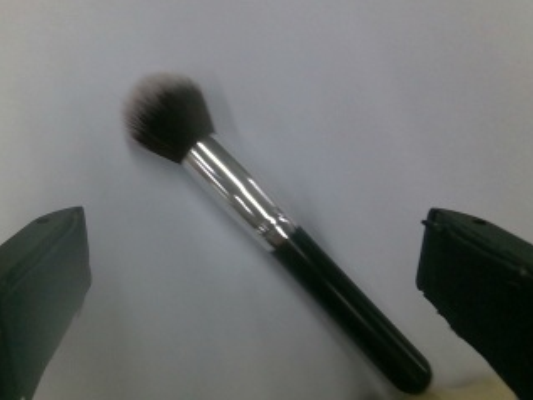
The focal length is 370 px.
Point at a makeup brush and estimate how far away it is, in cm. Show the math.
Pixel: (167, 116)
Edges: (137, 84), (430, 376)
Apparent span = √((430 - 137)² + (376 - 84)²) = 414 px
Actual span ≈ 17.0 cm
Distance from the camera = focal length × actual span / apparent span = 370 × 17.0 / 414 = 15.2 cm
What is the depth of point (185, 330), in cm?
15.4
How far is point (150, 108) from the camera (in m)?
0.140
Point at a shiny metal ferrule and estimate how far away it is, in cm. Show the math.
Pixel: (211, 165)
Edges: (193, 147), (286, 240)
Apparent span = √((286 - 193)² + (240 - 147)²) = 132 px
Actual span ≈ 5.1 cm
Distance from the camera = focal length × actual span / apparent span = 370 × 5.1 / 132 = 14.3 cm
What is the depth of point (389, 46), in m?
0.167
